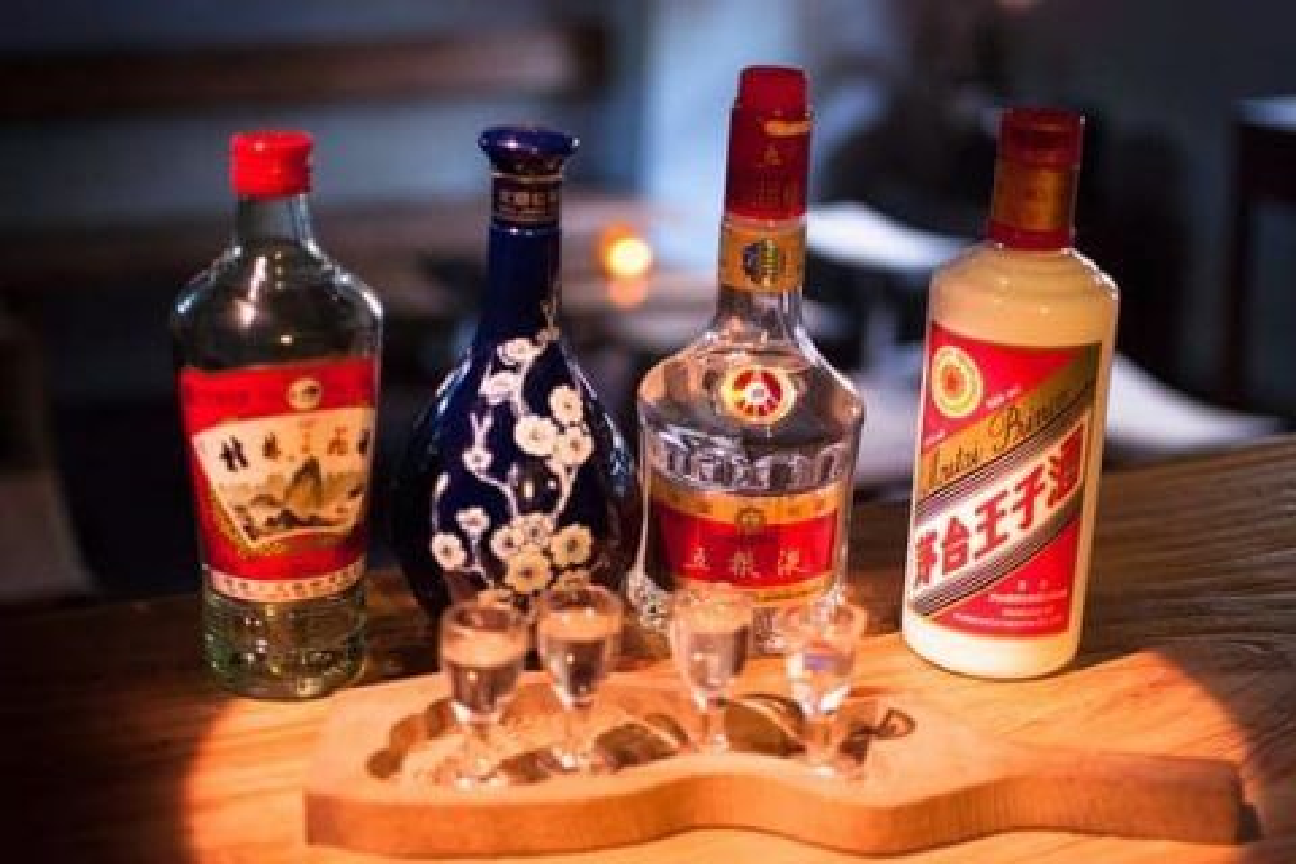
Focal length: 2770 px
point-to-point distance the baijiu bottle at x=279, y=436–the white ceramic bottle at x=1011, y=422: 27.7 centimetres
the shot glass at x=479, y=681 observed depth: 97.5 centimetres
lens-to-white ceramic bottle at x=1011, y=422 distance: 105.4 centimetres
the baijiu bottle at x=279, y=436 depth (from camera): 100.9 centimetres
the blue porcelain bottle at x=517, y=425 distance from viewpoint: 105.8 centimetres
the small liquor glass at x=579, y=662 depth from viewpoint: 98.9 centimetres
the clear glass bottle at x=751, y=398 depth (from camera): 110.1 centimetres
